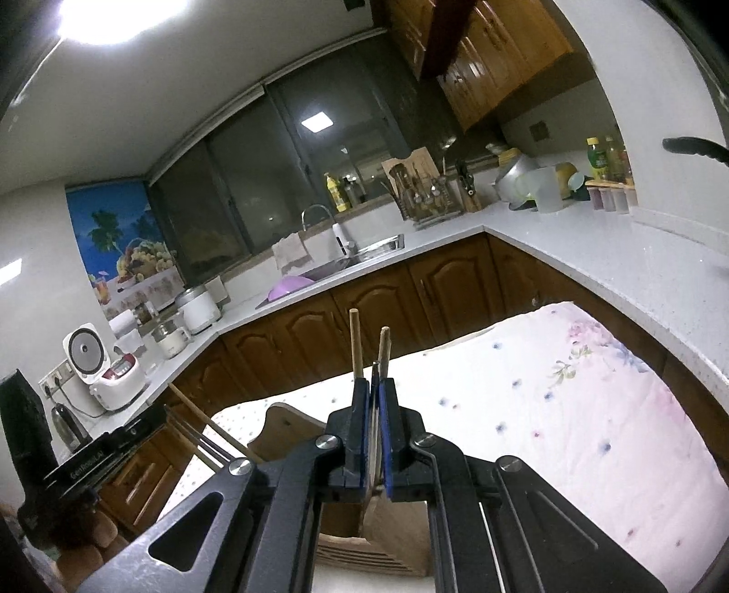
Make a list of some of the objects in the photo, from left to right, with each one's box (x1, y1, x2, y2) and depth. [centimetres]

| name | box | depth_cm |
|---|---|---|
| white rice cooker | [175, 285, 221, 335] | 152.3 |
| purple plastic basin | [267, 276, 314, 302] | 146.1 |
| white faucet | [301, 203, 357, 257] | 154.3 |
| yellow bottle | [325, 172, 350, 212] | 156.7 |
| white plastic container | [515, 166, 564, 213] | 79.3 |
| white plastic container | [587, 187, 604, 210] | 61.5 |

